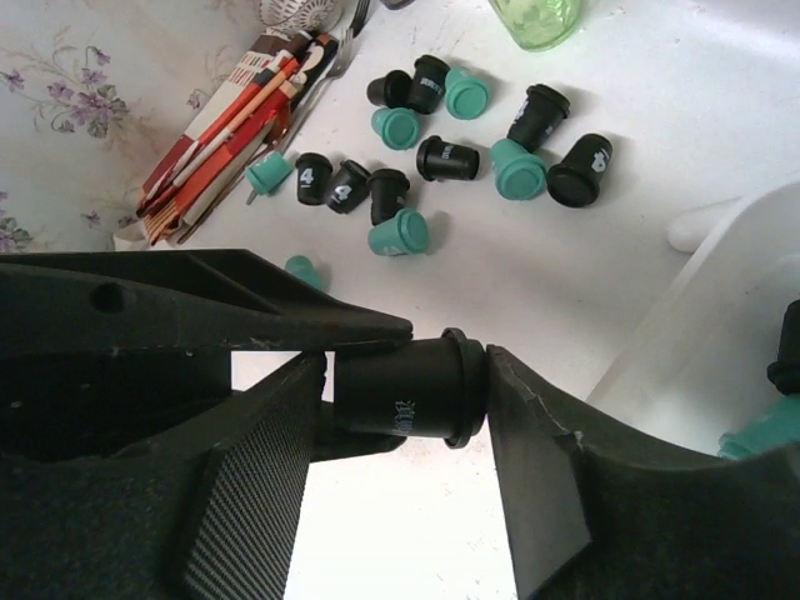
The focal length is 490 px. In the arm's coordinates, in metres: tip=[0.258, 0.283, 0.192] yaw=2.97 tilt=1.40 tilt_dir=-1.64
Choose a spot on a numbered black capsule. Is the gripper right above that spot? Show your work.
Numbered black capsule: pixel (348, 190)
Going straight down, the gripper lands at: (384, 362)
Error right in the picture ≈ -0.137 m
Error up in the picture ≈ 0.237 m
Picture right, in the arm's axes = (cos(yaw), sin(yaw)) = (cos(2.97), sin(2.97)) = (-0.985, 0.171)
Picture up, in the arm's axes = (-sin(yaw), cos(yaw)) = (-0.171, -0.985)
Move = error right × picture right + error up × picture up = -0.137 × (-0.985, 0.171) + 0.237 × (-0.171, -0.985) = (0.094, -0.257) m
New position = tip + move = (0.258, 0.283) + (0.094, -0.257) = (0.352, 0.026) m
Length of the move = √(0.094² + (-0.257)²) = 0.274 m
Lined up (within 0.02 m)? 0.274 ≥ 0.02, so no
